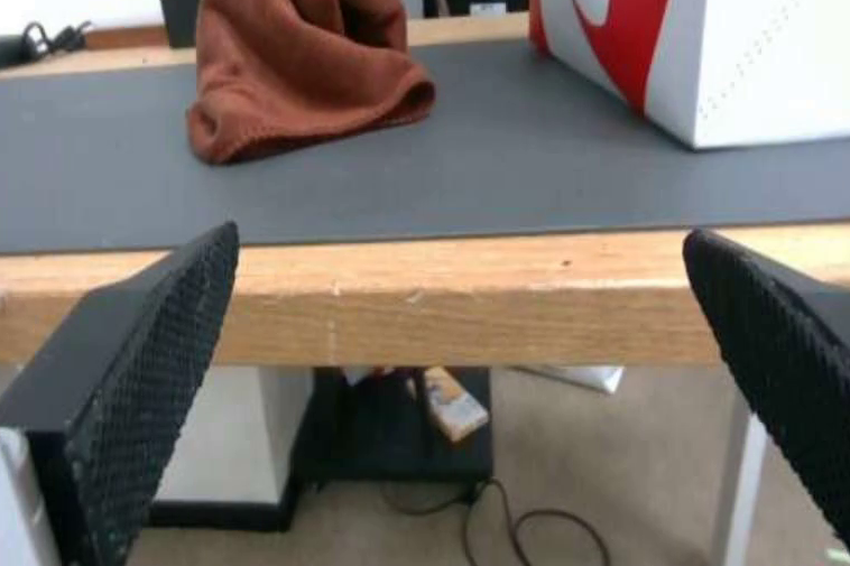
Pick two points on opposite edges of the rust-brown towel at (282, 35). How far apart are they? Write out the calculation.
True size: about 12.5 cm
Edges: (198, 55), (402, 8)
Size in the image = sqrt((402 - 198)^2 + (55 - 8)^2) = 209 px
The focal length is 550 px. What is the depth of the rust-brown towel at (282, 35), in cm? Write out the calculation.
Distance from the camera = focal length * true size / size in the image = 550 * 12.5 / 209 = 32.9 cm
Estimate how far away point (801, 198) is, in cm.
19.9
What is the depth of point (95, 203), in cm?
25.1
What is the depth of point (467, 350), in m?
0.176
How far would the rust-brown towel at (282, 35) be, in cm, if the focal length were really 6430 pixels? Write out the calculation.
Distance from the camera = focal length * true size / size in the image = 6430 * 12.5 / 209 = 384.6 cm
